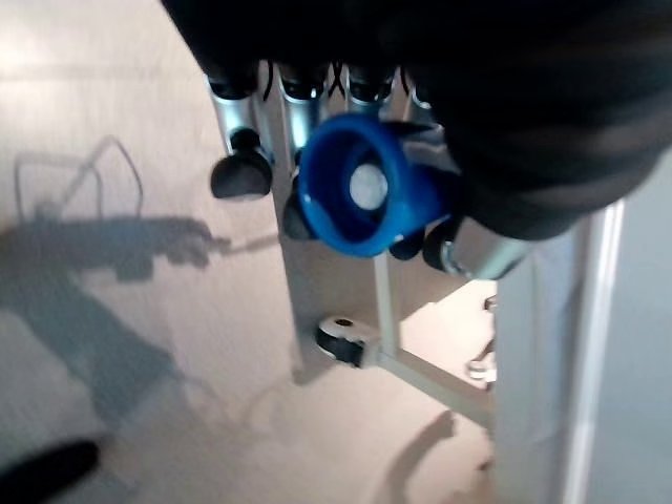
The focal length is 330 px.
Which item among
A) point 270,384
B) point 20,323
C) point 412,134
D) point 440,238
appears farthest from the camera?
point 270,384

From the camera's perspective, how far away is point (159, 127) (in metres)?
0.44

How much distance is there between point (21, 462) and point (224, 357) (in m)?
0.27

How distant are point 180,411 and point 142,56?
506 millimetres

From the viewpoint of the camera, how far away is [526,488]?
20.9 cm

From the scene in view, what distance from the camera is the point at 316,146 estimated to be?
76 millimetres

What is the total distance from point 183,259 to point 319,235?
18.14 inches

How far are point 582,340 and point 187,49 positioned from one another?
544 mm

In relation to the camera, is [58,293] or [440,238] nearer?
[440,238]

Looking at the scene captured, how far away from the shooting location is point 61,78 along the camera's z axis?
375 millimetres

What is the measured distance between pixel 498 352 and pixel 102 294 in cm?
47.7

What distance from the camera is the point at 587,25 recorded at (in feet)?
0.12

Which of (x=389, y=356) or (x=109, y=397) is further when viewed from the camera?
(x=389, y=356)

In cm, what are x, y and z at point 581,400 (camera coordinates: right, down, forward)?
(11.8, 6.5, 16.5)

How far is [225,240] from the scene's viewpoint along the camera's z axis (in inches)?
20.51

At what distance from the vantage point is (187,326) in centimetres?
51.0

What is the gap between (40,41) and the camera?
35.7cm

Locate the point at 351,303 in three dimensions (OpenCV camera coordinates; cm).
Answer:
(1.7, 7.2, 71.0)

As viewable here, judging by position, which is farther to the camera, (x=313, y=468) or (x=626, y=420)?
(x=313, y=468)

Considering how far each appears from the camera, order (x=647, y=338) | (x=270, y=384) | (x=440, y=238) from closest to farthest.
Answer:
(x=440, y=238) < (x=647, y=338) < (x=270, y=384)

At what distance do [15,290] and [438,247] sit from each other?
1.641 feet

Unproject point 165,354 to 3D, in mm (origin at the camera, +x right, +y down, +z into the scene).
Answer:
(-268, 126, 498)

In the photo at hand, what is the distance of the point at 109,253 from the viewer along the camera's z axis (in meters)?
0.43
